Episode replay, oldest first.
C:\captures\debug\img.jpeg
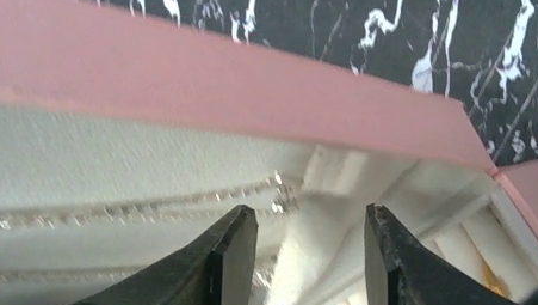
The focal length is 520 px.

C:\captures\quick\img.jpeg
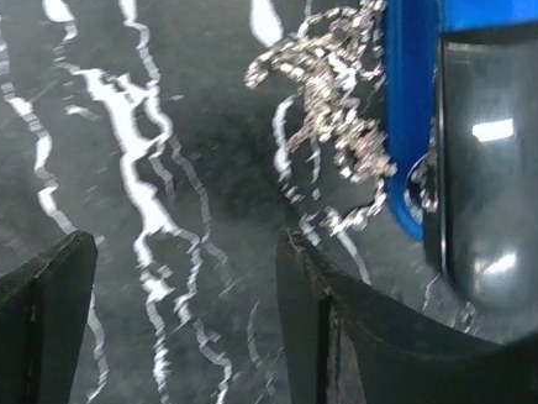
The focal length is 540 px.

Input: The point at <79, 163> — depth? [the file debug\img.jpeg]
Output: Around 136 mm.
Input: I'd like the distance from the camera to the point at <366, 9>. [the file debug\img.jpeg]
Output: Close to 288 mm.
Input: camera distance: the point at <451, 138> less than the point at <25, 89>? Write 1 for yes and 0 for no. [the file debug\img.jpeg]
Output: 0
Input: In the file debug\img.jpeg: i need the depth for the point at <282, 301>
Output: Approximately 203 mm.
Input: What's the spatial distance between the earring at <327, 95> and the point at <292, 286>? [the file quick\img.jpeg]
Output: Straight line: 83 mm.
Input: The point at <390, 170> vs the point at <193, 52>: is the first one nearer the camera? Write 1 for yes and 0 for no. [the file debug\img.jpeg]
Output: 0
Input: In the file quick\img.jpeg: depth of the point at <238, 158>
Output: It's roughly 183 mm from the lens.
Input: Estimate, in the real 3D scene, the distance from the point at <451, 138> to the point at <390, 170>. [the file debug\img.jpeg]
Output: Straight line: 22 mm.
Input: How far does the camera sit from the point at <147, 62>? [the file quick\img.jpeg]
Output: Roughly 174 mm.
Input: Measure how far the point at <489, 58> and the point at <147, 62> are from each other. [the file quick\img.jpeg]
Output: I get 106 mm.
